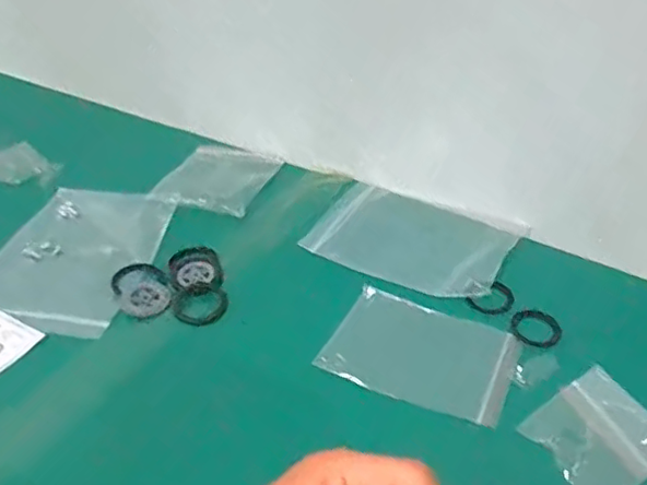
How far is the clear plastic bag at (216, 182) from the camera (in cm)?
60.2
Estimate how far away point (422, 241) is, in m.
0.554
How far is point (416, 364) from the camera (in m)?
0.459
